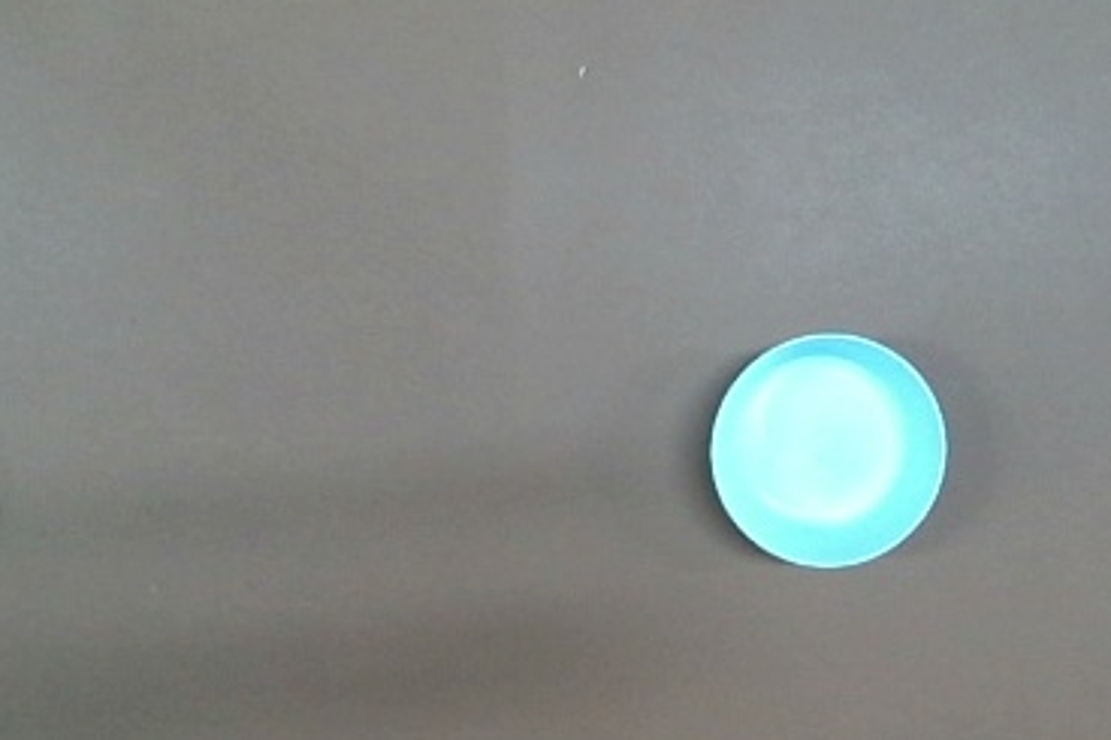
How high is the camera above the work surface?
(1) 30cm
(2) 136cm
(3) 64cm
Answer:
(3)
